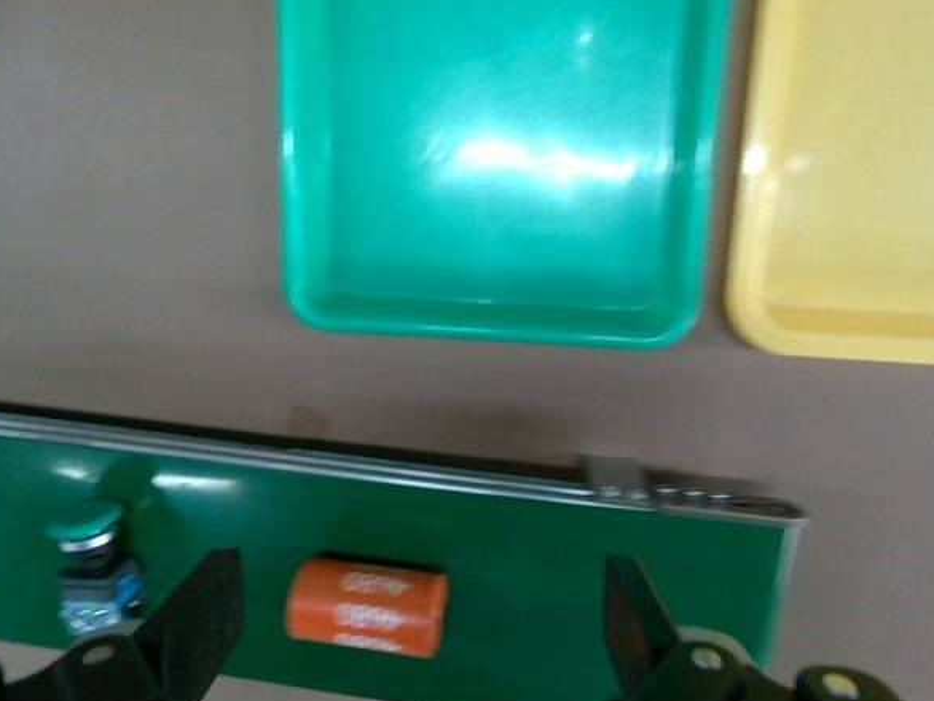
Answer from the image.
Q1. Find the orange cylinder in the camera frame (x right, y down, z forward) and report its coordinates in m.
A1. (-0.071, 0.145, 0.344)

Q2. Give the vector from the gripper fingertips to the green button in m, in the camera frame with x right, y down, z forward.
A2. (-0.222, 0.046, 0.209)

